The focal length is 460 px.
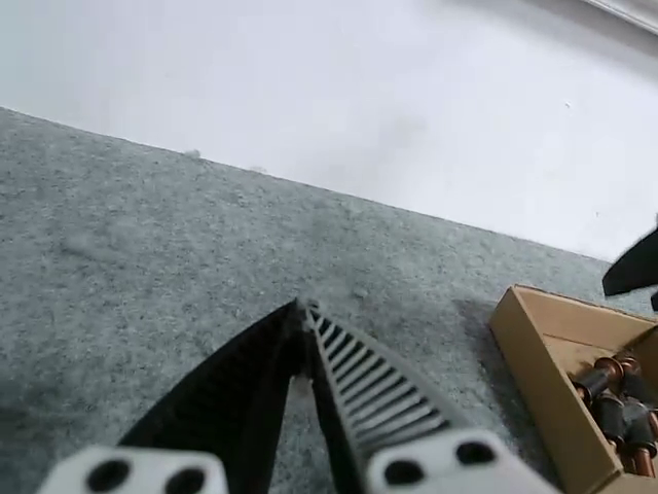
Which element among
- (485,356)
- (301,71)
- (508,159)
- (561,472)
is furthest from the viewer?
(508,159)

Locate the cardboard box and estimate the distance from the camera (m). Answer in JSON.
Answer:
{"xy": [535, 355], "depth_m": 0.313}

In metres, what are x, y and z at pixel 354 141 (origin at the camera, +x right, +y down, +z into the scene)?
(0.024, -0.102, 0.450)

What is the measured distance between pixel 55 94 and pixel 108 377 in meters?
0.283

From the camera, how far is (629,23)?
411 mm

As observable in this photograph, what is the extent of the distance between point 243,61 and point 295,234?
0.154 meters

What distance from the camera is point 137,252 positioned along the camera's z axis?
0.308 meters

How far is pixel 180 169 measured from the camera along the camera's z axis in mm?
411

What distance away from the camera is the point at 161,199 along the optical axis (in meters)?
0.365

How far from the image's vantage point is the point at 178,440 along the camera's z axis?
8.1 centimetres

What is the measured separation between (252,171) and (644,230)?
1.532ft

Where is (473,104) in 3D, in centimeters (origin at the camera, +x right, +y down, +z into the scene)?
(13.7, -13.5, 44.2)

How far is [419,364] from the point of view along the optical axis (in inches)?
12.19

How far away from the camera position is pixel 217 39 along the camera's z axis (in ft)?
1.261

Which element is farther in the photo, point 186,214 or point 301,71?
point 301,71

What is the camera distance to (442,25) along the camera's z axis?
397 mm

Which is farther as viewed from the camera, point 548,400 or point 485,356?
point 485,356

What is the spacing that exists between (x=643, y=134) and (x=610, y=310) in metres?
0.219
